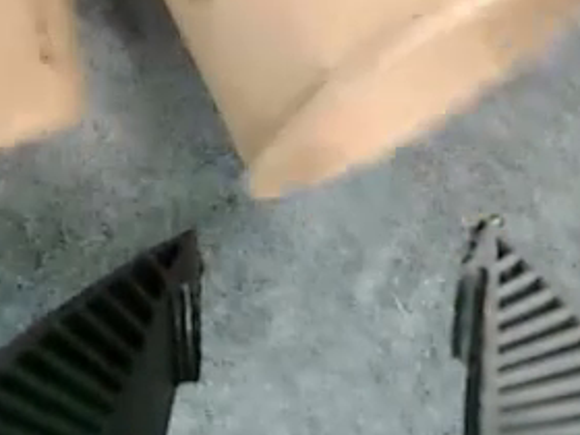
Estimate the true distance between the spot at pixel 311,88 and the spot at pixel 77,150.
Options: 17 cm | 10 cm
10 cm
Estimate the true distance between the spot at pixel 230,404 and the spot at pixel 572,112.
Options: 14 cm | 9 cm
9 cm
Estimate the true distance between the spot at pixel 56,249 and the spot at pixel 562,400.
Options: 10 cm | 7 cm | 5 cm | 14 cm
14 cm
Report the depth value at the spot at pixel 230,404.
Options: 44 cm | 21 cm | 193 cm | 92 cm
21 cm
For the spot at pixel 311,88 and the spot at pixel 77,150, whose distance to the camera is larger?
Options: the spot at pixel 311,88 | the spot at pixel 77,150
the spot at pixel 77,150
